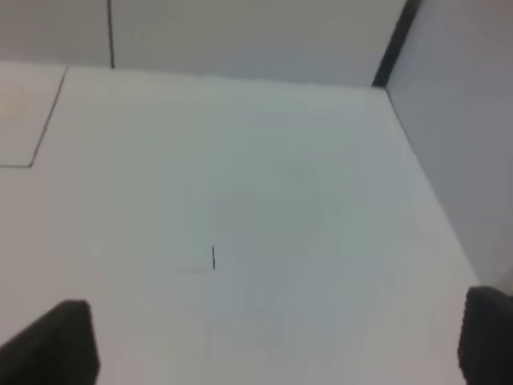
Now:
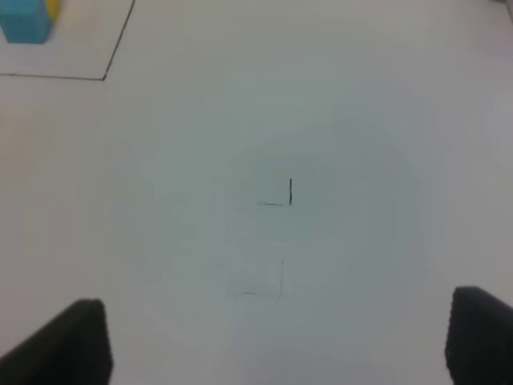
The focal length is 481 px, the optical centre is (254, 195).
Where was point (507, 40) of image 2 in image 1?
[390, 107]
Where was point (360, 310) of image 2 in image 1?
[286, 355]
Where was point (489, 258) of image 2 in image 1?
[390, 296]
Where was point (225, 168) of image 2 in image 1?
[155, 236]
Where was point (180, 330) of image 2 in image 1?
out of view
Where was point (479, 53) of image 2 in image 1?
[367, 119]
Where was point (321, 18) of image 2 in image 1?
[231, 95]
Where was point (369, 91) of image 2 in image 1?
[278, 158]
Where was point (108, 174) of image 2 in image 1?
[41, 253]
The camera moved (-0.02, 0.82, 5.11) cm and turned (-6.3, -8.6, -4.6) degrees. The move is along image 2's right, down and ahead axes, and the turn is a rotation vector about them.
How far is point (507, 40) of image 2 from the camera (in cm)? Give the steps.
Match in image 1: (390, 107)
Lens distortion: small
Without the rotation = (390, 107) rotated by (6.3, 8.6, 4.6) degrees = (487, 59)
Disparity in x = 487 - 507 = -20 px
Pixels from centre = 487 - 254 = 233 px
Depth = (focal length · move right - pixels from centre · move ahead) / disparity = (481 · (-0.02) - 233 · 5.11) / (-20) = (-9.62 - 1190.63) / (-20) = -1200.25 / (-20) = 60.0 cm
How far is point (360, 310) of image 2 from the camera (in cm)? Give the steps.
Match in image 1: (286, 355)
Lens distortion: small
Without the rotation = (286, 355) rotated by (6.3, 8.6, 4.6) degrees = (347, 305)
Disparity in x = 347 - 360 = -13 px
Pixels from centre = 347 - 254 = 93 px
Depth = (focal length · move right - pixels from centre · move ahead) / disparity = (481 · (-0.02) - 93 · 5.11) / (-13) = (-9.62 - 475.23) / (-13) = -484.85 / (-13) = 37.3 cm
